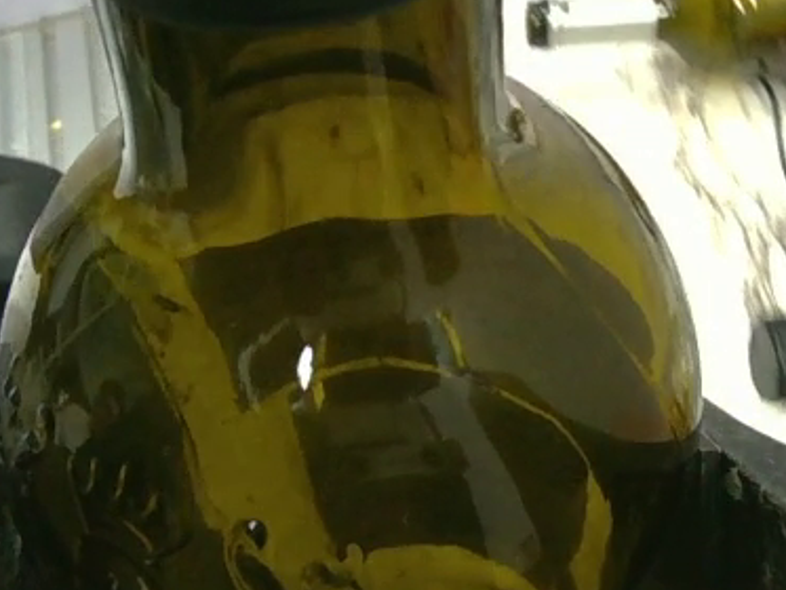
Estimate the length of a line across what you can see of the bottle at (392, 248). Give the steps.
Physical span ≈ 6.5 cm
Endpoints: (30, 248), (662, 248)
Span in pixels = 662 - 30 = 632 px
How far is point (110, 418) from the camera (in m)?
0.079
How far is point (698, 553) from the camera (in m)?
0.100
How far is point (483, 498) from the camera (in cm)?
7.9
